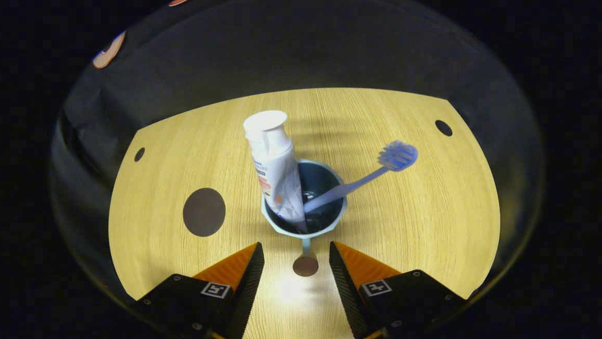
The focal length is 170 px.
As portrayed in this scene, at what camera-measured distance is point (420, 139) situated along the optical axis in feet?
0.94

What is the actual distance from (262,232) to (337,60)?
1.309 ft

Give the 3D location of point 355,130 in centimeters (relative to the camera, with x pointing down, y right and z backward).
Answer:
(-8.8, 11.0, -30.9)

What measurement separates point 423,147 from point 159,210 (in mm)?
579

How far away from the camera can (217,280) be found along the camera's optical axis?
0.07m

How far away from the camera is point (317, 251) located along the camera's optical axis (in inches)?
8.36

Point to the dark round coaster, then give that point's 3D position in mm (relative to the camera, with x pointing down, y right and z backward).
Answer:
(203, 212), at (83, -167, -240)

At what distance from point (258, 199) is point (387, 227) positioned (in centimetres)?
21.2

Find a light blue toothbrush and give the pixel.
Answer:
[369, 176]

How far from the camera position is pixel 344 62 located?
11.01 inches

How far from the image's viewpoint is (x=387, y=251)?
0.20 meters

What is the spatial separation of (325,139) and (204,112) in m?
0.34

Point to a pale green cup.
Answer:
(277,224)

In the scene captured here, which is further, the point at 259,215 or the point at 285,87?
the point at 285,87

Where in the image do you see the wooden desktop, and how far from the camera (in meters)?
(399,225), 0.218 meters

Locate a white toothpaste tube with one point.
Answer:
[273, 164]

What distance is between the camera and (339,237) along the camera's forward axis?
0.723 ft

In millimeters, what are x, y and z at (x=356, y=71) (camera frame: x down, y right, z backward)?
(-258, 131, -304)

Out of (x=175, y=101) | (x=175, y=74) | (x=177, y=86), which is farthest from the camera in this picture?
(x=175, y=101)

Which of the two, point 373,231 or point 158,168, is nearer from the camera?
point 373,231

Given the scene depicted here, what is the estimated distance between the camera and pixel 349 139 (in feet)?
0.98

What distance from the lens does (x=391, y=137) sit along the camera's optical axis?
0.29m
